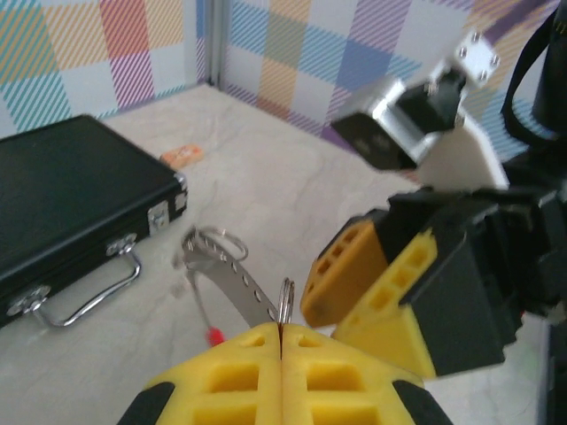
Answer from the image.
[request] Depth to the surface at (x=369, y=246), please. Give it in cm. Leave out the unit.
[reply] 19.3
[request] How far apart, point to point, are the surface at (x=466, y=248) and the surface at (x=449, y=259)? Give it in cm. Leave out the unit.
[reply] 0.9
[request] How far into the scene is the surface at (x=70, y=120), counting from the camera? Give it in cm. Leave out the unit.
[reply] 46.0
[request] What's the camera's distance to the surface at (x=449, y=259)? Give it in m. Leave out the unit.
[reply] 0.130
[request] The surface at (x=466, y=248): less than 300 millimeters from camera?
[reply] Yep
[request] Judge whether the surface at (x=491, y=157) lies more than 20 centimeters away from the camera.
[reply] Nope
